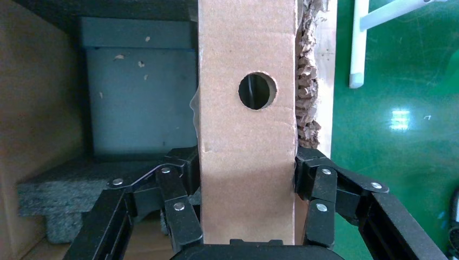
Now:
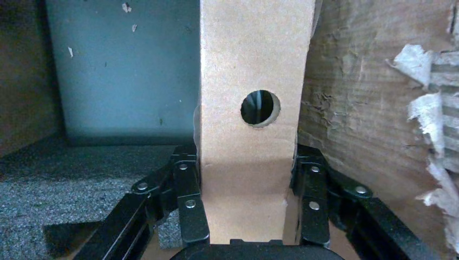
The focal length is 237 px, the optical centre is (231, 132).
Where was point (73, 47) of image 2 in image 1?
[102, 92]
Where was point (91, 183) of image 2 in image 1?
hidden
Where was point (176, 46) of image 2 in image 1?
[175, 89]
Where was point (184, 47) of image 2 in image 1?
[180, 89]
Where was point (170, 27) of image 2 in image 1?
[171, 76]
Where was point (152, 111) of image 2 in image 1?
[157, 135]
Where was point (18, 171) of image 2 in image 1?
[65, 176]
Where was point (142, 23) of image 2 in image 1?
[152, 73]
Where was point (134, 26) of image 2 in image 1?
[146, 76]
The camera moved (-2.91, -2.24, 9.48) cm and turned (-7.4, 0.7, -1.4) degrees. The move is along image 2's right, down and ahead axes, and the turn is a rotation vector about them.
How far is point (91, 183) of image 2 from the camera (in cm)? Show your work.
In image 1: hidden, so can't triangulate
Estimated depth ~ 19.1 cm
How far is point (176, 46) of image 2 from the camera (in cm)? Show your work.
In image 1: (175, 89)
Lens distortion: small
With the camera's turn undone = (175, 89) rotated by (7.4, -0.7, 1.4) degrees = (172, 55)
Parallax in y = 55 - 46 = 9 px, too small to triangulate
Estimated depth ~ 26.3 cm
